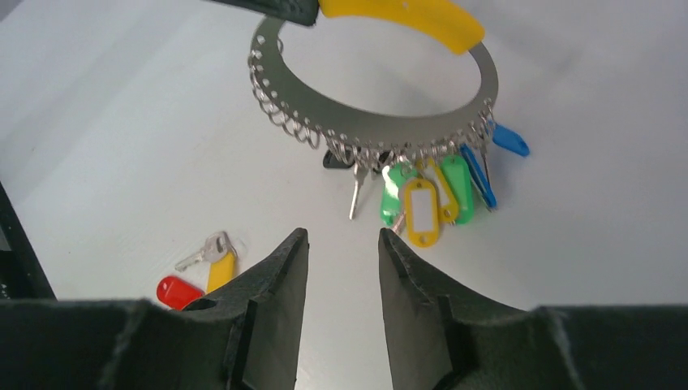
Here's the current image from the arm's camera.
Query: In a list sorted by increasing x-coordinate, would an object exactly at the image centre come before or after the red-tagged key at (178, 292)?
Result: after
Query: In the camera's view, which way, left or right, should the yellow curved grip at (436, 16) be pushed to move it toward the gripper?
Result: left
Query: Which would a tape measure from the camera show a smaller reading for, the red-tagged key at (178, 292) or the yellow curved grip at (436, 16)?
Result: the yellow curved grip
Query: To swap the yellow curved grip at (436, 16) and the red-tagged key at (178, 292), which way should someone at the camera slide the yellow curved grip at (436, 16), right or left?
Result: left
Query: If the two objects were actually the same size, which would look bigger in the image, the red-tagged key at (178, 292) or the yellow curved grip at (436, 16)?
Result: the yellow curved grip
